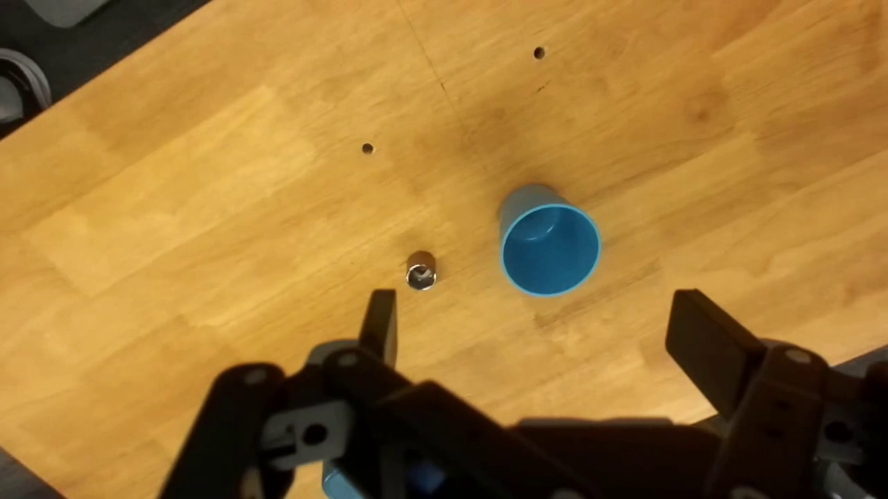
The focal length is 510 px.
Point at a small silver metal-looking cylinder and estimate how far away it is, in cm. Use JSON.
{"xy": [420, 276], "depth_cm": 47.3}
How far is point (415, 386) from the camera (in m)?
0.097
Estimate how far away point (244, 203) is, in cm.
45.2
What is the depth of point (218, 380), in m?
0.105
